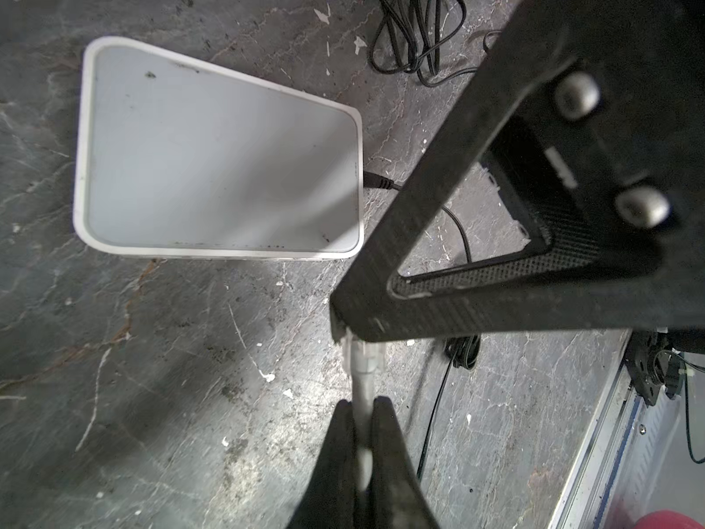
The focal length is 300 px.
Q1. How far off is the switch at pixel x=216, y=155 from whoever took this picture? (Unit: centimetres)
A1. 11.3 cm.

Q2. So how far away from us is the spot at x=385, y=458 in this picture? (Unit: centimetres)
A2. 7.0 cm.

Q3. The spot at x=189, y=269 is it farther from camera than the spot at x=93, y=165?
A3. Yes.

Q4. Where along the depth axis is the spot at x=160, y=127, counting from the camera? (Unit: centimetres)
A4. 10.5 cm.

